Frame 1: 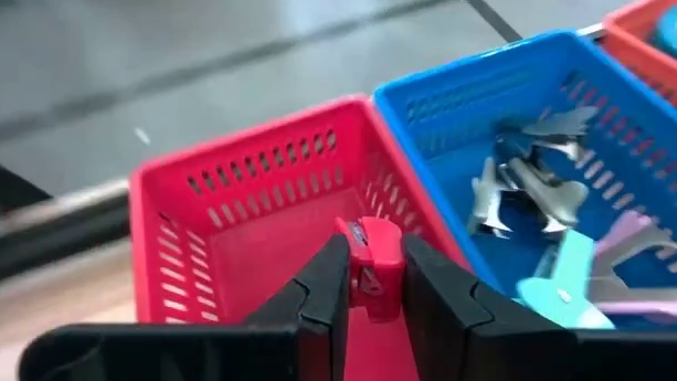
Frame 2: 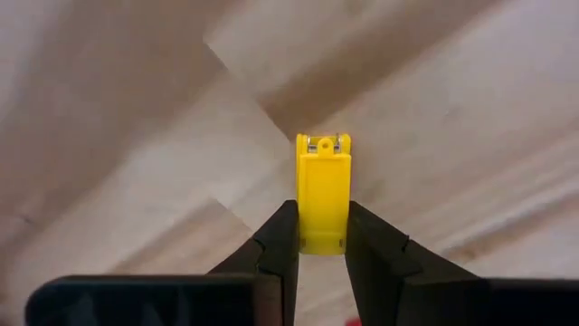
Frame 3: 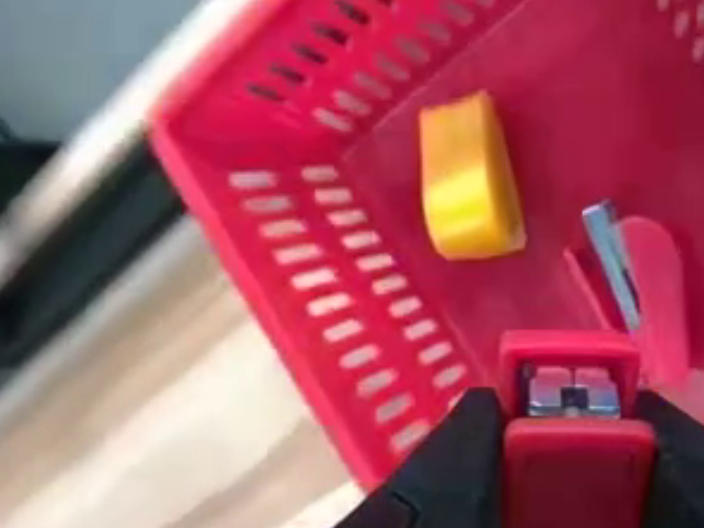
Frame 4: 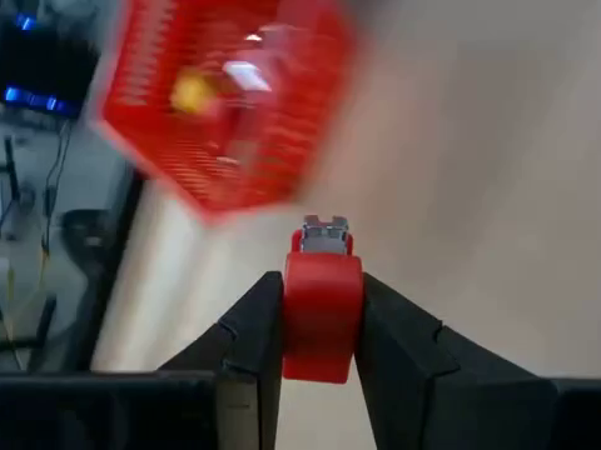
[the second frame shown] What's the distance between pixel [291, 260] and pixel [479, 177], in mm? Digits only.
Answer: 89
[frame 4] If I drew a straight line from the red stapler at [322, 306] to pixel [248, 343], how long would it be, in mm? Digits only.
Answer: 24
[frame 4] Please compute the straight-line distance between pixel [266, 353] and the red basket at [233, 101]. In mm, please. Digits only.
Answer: 209
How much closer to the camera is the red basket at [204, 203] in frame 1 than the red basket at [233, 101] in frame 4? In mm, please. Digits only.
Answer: 70
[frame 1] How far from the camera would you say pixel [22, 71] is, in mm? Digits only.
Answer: 1747
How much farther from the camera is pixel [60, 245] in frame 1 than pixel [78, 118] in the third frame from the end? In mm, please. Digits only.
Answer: 98
